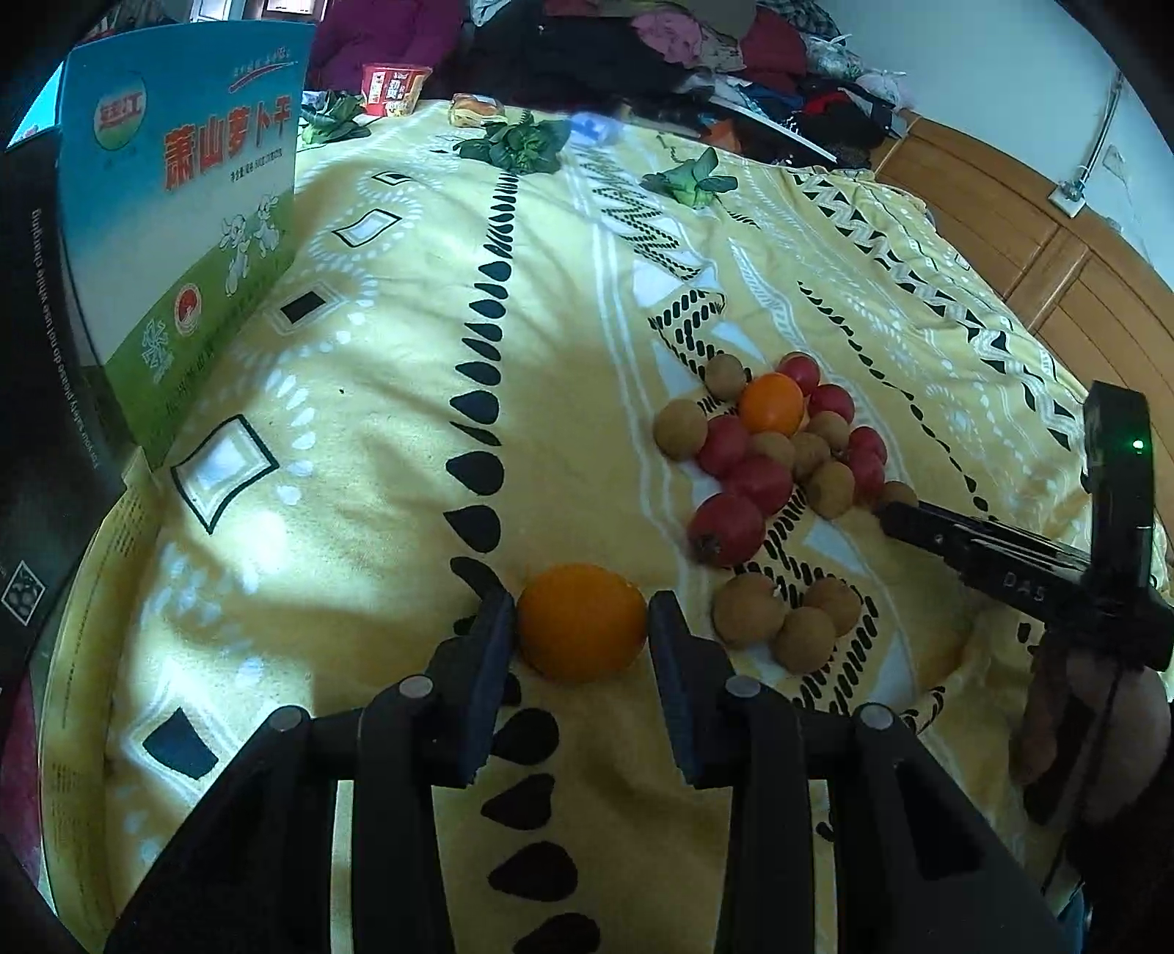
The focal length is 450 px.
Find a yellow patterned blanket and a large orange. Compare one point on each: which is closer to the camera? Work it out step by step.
Yellow patterned blanket: at (425, 422), depth ~ 14.7 cm
Large orange: at (580, 617), depth ~ 10.5 cm
Compare the depths: 10.5 < 14.7
Closer to the camera: large orange
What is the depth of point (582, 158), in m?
0.538
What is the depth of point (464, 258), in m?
0.225
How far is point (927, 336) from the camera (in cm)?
42.5
